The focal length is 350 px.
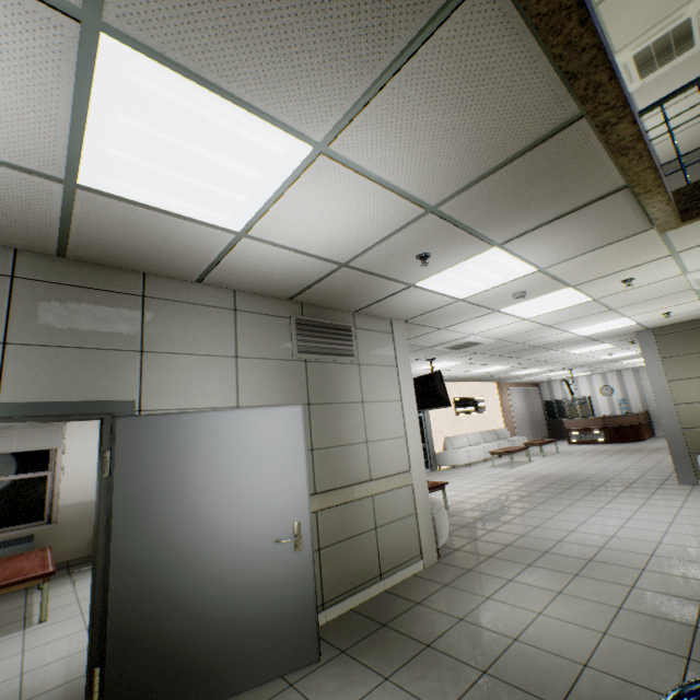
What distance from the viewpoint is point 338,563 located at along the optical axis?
12.0ft

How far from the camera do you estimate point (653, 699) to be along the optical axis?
2.15 metres

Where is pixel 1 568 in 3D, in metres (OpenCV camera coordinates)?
(-4.38, 2.74, 4.40)

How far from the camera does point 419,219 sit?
266 centimetres

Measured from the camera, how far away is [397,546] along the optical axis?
423 centimetres

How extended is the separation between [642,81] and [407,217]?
243 inches

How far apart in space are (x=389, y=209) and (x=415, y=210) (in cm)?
19

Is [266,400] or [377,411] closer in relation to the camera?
[266,400]

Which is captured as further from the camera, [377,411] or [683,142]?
[683,142]

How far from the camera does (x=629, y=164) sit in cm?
214

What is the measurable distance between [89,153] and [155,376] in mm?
1709

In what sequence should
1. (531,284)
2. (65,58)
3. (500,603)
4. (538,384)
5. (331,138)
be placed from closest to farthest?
1. (65,58)
2. (331,138)
3. (500,603)
4. (531,284)
5. (538,384)

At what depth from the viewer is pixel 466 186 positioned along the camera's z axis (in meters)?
2.35

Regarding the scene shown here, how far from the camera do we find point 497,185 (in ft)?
7.71

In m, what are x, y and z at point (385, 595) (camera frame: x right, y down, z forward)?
(0.39, 2.67, 3.80)

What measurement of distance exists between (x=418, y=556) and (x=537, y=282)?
12.1 feet

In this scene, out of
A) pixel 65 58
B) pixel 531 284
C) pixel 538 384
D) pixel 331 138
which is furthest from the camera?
pixel 538 384

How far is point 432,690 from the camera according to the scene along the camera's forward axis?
2402 mm

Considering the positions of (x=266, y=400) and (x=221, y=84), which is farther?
(x=266, y=400)

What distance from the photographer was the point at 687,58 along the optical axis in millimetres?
5363

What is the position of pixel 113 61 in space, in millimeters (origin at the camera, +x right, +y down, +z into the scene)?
(-927, -1128, 1370)

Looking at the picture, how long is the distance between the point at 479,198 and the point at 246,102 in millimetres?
1640

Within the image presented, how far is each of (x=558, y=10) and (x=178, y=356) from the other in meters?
3.18
